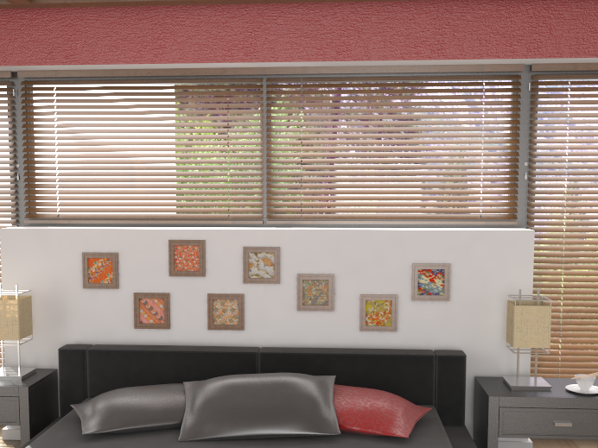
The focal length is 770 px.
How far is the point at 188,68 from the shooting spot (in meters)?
4.38

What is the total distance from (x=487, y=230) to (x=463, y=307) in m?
0.43

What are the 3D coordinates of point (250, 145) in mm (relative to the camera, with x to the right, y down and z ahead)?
(-283, -453, 4460)

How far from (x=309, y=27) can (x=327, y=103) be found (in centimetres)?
44

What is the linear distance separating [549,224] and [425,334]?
37.5 inches

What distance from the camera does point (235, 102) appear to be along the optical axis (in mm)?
4453

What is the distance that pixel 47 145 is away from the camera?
4456 mm

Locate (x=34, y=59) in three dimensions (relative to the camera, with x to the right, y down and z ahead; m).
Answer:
(-1.46, -0.91, 4.27)

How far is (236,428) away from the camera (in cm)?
331

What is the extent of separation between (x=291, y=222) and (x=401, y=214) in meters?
0.63

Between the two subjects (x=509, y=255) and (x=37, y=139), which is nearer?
(x=509, y=255)

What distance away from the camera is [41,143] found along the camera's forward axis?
14.7ft

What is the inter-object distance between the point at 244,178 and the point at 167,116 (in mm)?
587

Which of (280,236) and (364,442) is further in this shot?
(280,236)

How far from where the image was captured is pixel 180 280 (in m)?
4.17

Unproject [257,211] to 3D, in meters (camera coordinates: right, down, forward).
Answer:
(-0.24, -0.07, 4.41)

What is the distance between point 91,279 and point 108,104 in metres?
1.05

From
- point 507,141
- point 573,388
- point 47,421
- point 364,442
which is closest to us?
point 364,442

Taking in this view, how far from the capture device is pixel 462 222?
14.2ft

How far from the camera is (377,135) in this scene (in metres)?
4.36

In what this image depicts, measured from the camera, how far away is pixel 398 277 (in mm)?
4104

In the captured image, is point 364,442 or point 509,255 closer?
point 364,442

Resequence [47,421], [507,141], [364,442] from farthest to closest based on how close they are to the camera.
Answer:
[507,141] → [47,421] → [364,442]
